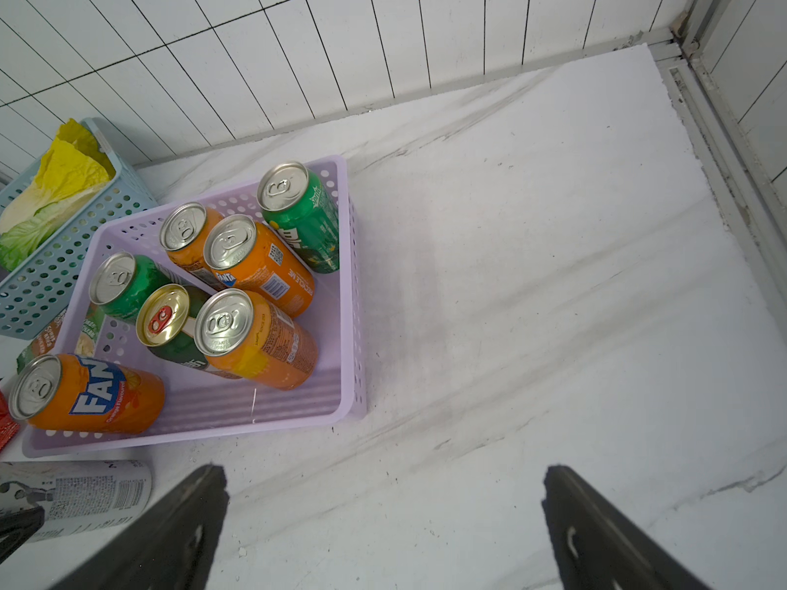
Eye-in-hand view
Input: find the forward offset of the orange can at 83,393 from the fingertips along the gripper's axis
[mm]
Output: Roughly 167 millimetres
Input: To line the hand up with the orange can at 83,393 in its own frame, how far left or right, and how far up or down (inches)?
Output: Left: 10.9 inches, then down: 4.8 inches
